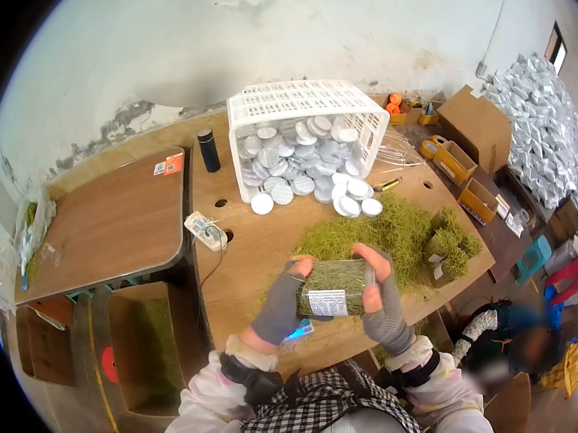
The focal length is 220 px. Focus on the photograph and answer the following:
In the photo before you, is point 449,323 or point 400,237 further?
point 449,323

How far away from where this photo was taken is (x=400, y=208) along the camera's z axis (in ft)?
2.548

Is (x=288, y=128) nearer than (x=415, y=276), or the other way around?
(x=415, y=276)

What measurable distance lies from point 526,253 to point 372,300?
2392 mm

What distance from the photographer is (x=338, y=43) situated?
94.0 centimetres

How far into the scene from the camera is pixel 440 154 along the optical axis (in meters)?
1.034

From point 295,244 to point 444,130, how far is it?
4.848 ft

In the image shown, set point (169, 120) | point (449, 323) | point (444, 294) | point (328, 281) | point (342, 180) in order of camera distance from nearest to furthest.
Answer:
1. point (328, 281)
2. point (444, 294)
3. point (342, 180)
4. point (169, 120)
5. point (449, 323)

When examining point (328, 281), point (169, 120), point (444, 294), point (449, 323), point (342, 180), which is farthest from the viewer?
point (449, 323)

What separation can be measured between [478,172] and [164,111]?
192.6cm

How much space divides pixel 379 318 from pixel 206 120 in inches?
47.22

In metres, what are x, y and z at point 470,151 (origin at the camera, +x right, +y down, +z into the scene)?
(1.277, -0.485, 1.147)

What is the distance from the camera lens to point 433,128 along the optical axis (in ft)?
4.466

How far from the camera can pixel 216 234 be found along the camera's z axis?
733mm

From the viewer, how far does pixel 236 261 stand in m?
0.707

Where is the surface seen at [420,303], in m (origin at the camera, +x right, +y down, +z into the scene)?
(0.442, 0.302, 0.622)

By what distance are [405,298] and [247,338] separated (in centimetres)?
58.5

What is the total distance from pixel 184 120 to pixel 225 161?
0.378 meters

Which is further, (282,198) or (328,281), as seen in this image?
(282,198)

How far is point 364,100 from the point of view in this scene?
71.8cm

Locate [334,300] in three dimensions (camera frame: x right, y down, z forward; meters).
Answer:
(0.059, 0.112, 0.275)

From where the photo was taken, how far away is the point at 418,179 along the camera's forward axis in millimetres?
960

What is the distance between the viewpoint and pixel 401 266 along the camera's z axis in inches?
26.87
